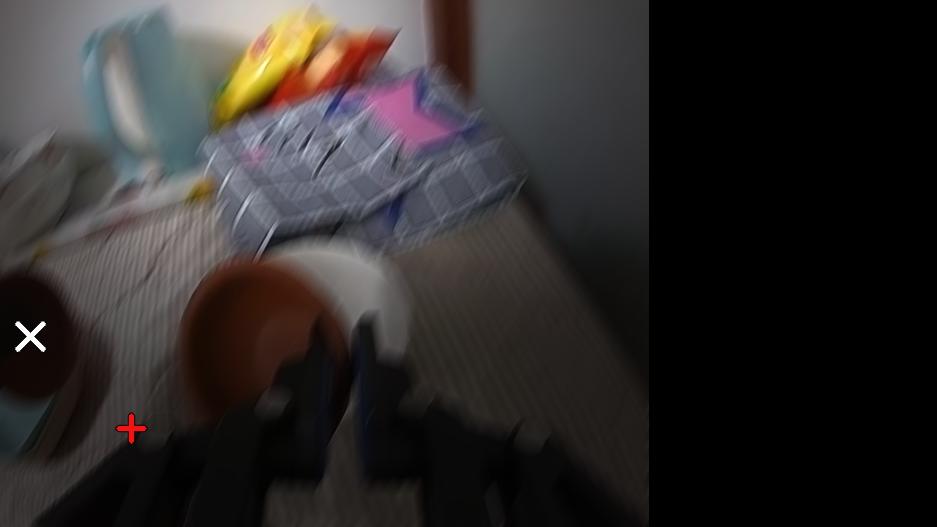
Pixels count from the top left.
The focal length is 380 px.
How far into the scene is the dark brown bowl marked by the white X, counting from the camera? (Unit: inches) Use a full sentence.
Looking through the camera, the dark brown bowl marked by the white X is about 6.4 in away.

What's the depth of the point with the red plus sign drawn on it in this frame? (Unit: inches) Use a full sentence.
In camera coordinates, the point with the red plus sign drawn on it has a depth of 9.8 in.

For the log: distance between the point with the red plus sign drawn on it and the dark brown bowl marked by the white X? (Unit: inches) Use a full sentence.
The 3D distance between the point with the red plus sign drawn on it and the dark brown bowl marked by the white X comes to 4.8 in.

